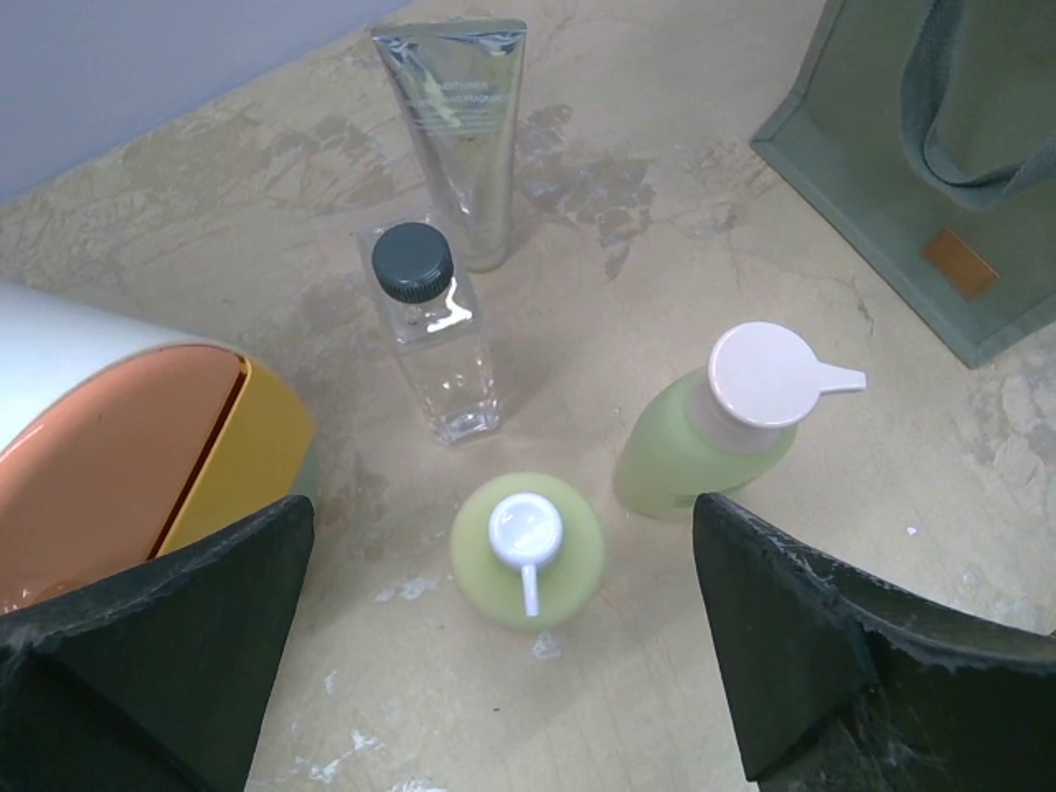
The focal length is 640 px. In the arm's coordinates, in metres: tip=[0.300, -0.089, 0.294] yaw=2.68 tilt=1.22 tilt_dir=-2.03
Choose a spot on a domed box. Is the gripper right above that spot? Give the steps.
Domed box: at (116, 446)
Spot straight below the gripper: (517, 573)
Error right in the image ≈ -0.134 m
Error up in the image ≈ 0.035 m
Image right, in the arm's axes = (cos(yaw), sin(yaw)) = (cos(2.68), sin(2.68)) = (-0.895, 0.445)
Image up, in the arm's axes = (-sin(yaw), cos(yaw)) = (-0.445, -0.895)
Move = error right * image right + error up * image up = -0.134 * (-0.895, 0.445) + 0.035 * (-0.445, -0.895) = (0.104, -0.091) m
Target = tip + move = (0.300, -0.089) + (0.104, -0.091) = (0.404, -0.180) m
Distance to move = sqrt(0.104^2 + (-0.091)^2) = 0.138 m
Lined up (within 0.02 m)? 0.138 >= 0.02, so no
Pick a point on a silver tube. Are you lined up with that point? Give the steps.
Silver tube: at (454, 124)
Spot straight below the gripper: (517, 573)
Error right in the image ≈ -0.037 m
Error up in the image ≈ 0.247 m
Image right, in the arm's axes = (cos(yaw), sin(yaw)) = (cos(2.68), sin(2.68)) = (-0.895, 0.445)
Image up, in the arm's axes = (-sin(yaw), cos(yaw)) = (-0.445, -0.895)
Move = error right * image right + error up * image up = -0.037 * (-0.895, 0.445) + 0.247 * (-0.445, -0.895) = (-0.077, -0.238) m
Target = tip + move = (0.300, -0.089) + (-0.077, -0.238) = (0.223, -0.327) m
Distance to move = sqrt((-0.077)^2 + (-0.238)^2) = 0.250 m
Lined up (within 0.02 m)? 0.250 >= 0.02, so no
